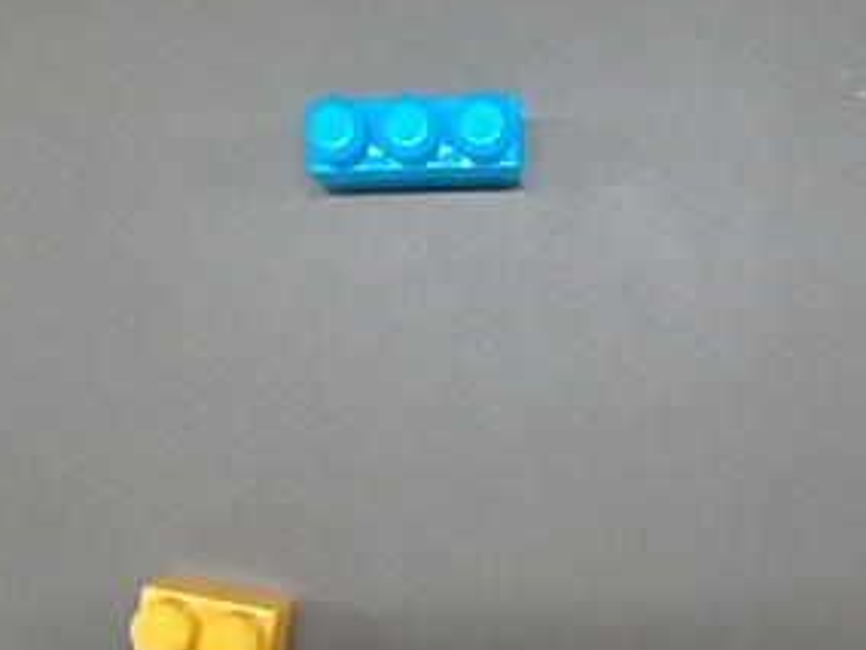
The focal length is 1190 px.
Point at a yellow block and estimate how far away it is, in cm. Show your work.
Location: (233, 630)
Edge pixels: (137, 612), (284, 639)
Apparent size = √((284 - 137)² + (639 - 612)²) = 149 px
Physical size ≈ 6.6 cm
Distance from the camera = focal length × physical size / apparent size = 1190 × 6.6 / 149 = 52.7 cm
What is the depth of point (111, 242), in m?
0.56
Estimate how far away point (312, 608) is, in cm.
57.3
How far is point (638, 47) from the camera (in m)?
0.55
